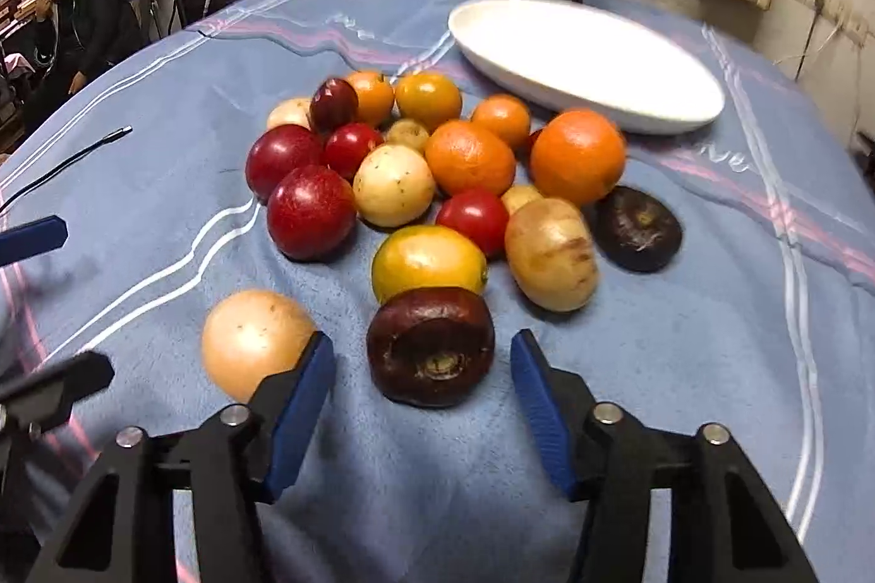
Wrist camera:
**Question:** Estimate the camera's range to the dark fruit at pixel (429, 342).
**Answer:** 10.7 centimeters.

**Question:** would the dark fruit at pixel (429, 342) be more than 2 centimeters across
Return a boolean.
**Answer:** True

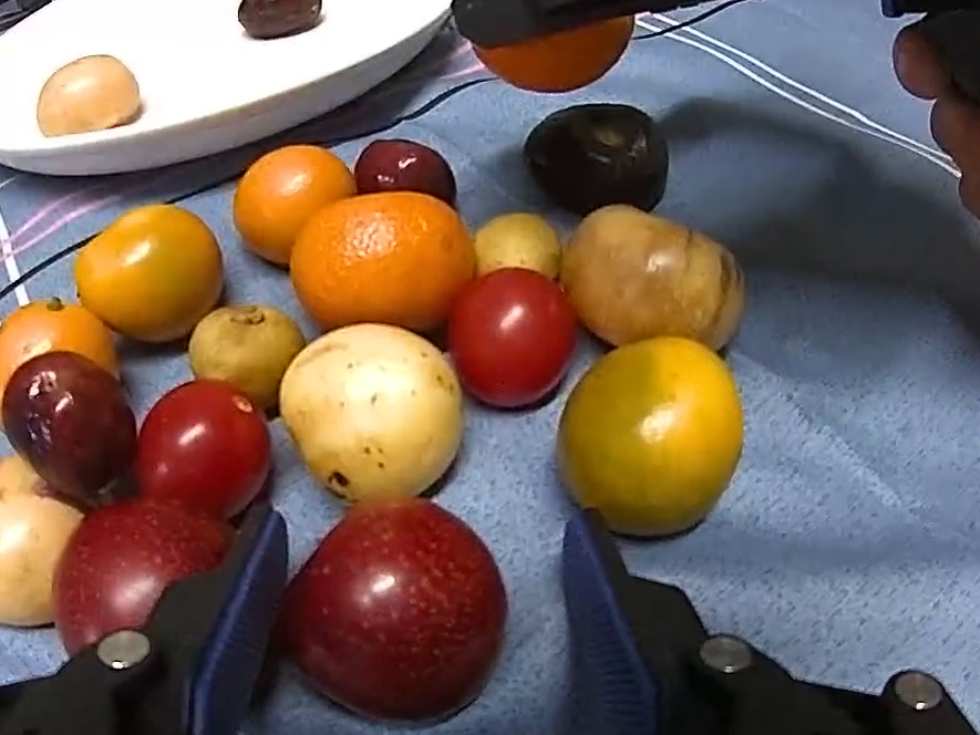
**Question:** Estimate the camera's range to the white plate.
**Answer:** 28.0 centimeters.

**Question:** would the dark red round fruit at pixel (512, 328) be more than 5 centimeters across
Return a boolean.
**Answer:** False

